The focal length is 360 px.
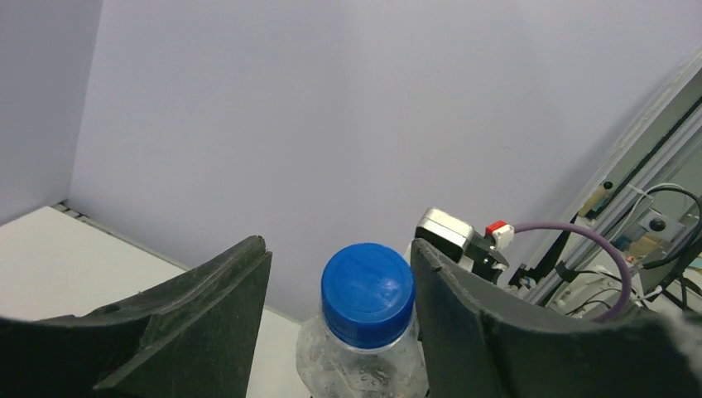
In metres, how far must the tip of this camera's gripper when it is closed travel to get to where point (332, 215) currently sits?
0.632

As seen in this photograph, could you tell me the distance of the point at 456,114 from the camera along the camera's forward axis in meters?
0.700

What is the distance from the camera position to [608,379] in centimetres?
4.0

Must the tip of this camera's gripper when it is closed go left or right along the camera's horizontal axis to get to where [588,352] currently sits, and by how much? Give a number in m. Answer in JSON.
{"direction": "right", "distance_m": 0.034}

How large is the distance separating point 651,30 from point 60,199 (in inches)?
48.87

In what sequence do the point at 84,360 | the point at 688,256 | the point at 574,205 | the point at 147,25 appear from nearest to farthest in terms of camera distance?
the point at 84,360
the point at 688,256
the point at 147,25
the point at 574,205

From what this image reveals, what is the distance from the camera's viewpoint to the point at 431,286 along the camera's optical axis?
11.5 cm

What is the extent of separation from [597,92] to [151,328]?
830 mm

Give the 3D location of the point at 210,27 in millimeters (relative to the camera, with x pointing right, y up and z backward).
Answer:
(-256, 324, -656)

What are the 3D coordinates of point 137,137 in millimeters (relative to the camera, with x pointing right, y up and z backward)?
(-447, 140, -753)

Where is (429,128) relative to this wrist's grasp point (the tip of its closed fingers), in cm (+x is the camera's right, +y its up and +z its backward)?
(16.4, 16.6, -56.0)

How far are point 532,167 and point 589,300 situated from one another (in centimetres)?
27.8

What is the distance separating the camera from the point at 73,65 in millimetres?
655

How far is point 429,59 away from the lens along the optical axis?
0.665 m

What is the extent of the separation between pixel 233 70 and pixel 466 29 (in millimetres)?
440

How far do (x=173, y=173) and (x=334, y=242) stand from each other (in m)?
0.383

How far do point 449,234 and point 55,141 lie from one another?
0.801m

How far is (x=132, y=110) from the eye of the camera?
2.398 ft

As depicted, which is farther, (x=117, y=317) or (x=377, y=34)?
(x=377, y=34)

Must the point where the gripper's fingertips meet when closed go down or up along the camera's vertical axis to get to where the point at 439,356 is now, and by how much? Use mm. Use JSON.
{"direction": "down", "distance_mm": 28}

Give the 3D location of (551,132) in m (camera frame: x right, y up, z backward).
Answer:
(0.404, 0.142, -0.708)

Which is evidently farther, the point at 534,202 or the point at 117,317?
the point at 534,202

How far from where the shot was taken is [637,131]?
0.703 metres

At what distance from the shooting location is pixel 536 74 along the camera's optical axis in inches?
26.30

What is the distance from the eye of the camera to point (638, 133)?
27.53 inches

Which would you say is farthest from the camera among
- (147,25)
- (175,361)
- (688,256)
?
(147,25)

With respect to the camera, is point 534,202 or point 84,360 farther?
point 534,202
